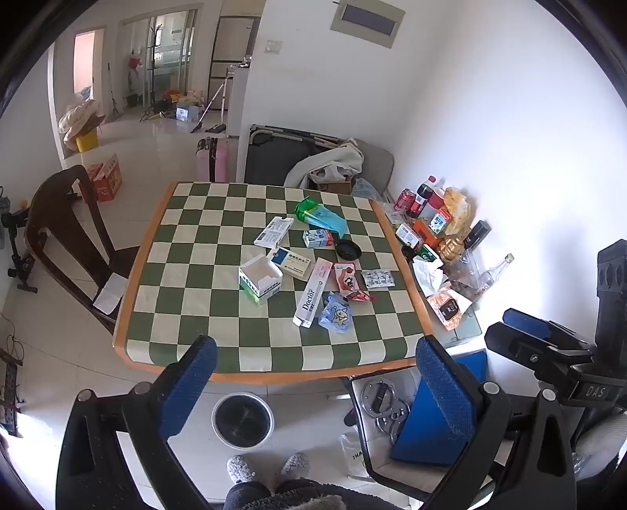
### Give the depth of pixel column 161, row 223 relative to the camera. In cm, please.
65.9

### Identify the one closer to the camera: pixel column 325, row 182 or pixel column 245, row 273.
pixel column 245, row 273

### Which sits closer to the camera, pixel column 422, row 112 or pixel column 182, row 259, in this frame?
pixel column 182, row 259

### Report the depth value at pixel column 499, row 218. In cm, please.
66.1

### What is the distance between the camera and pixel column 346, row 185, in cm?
133.6

